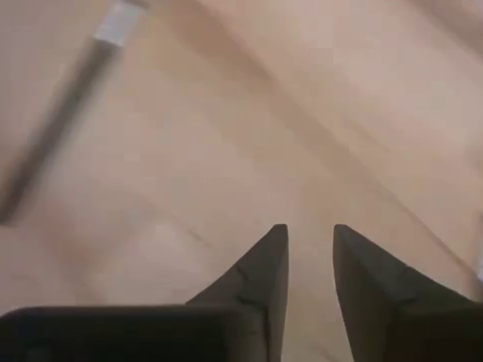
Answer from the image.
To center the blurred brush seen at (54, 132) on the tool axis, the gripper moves 12 centimetres to the left and 2 centimetres up.
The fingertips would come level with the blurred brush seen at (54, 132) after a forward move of 6 centimetres.
